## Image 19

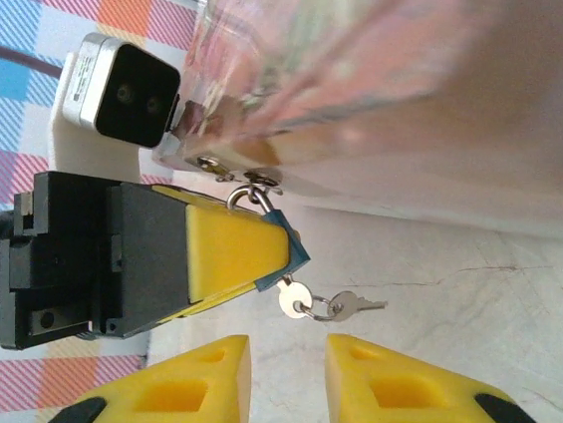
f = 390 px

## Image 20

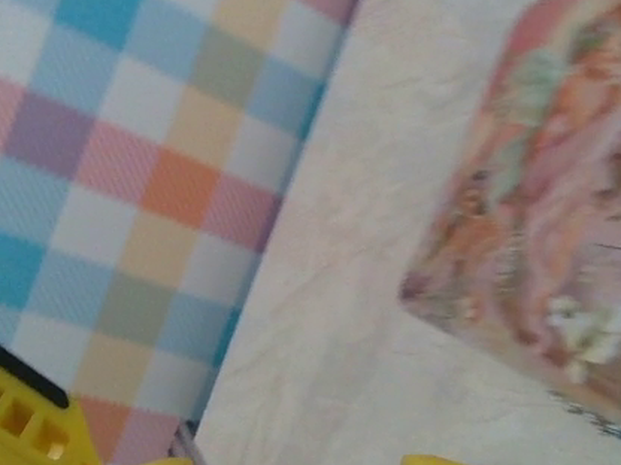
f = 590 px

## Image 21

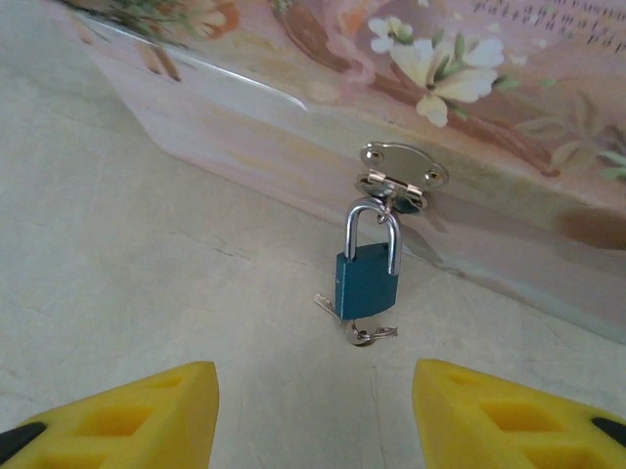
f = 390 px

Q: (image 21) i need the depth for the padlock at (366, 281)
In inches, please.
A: 5.4 inches
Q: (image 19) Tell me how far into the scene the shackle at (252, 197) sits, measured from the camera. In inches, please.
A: 6.2 inches
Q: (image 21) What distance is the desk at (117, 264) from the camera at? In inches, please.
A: 6.7 inches
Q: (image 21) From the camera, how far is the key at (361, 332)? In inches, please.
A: 6.2 inches
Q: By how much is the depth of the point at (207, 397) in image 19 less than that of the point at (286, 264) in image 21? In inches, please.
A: 4.1 inches
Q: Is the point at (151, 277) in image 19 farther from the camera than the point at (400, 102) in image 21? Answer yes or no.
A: yes
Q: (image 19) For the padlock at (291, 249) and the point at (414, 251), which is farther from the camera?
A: the point at (414, 251)
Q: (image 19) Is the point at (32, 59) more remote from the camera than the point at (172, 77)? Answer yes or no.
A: yes
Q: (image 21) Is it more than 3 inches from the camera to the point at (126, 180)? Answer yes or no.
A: yes
